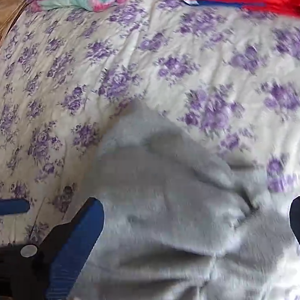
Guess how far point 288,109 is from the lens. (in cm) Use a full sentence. The camera sees point 288,109 at a depth of 26.1 cm.
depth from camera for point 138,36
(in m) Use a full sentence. From where the picture was taken, point 138,36 is about 0.413 m away.
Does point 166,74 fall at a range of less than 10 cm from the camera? No
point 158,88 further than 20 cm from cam Yes
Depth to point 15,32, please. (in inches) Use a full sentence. From the viewpoint of this photo, point 15,32 is 25.6 in away.
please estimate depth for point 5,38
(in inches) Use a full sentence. From where the picture was taken, point 5,38 is about 25.7 in away.
